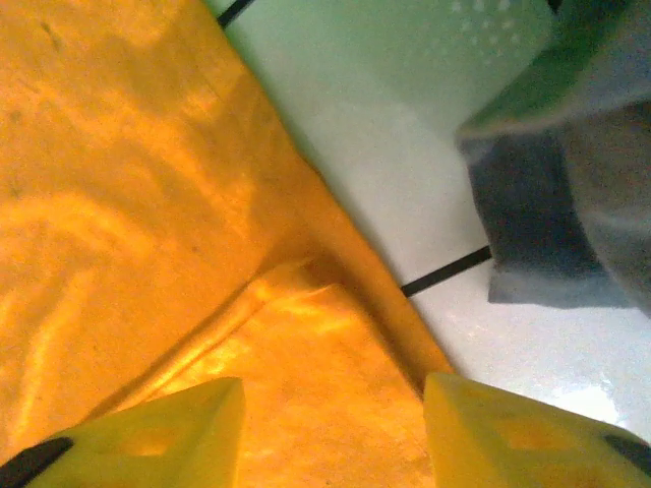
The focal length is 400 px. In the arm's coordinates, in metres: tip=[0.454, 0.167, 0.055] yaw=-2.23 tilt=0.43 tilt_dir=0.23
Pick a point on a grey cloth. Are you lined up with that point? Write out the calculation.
Grey cloth: at (549, 214)
Going straight down, the gripper lands at: (373, 332)
Offset right in the image ≈ 0.047 m
Offset up in the image ≈ 0.039 m
Image right, in the arm's axes = (cos(yaw), sin(yaw)) = (cos(-2.23), sin(-2.23)) = (-0.612, -0.790)
Image up, in the arm's axes = (-sin(yaw), cos(yaw)) = (0.790, -0.612)
Move = offset right × image right + offset up × image up = 0.047 × (-0.612, -0.790) + 0.039 × (0.790, -0.612) = (0.002, -0.061) m
New position = tip + move = (0.454, 0.167) + (0.002, -0.061) = (0.456, 0.106) m
Distance to move = √(0.002² + (-0.061)²) = 0.061 m
Lined up (within 0.02 m)? 0.061 ≥ 0.02, so no
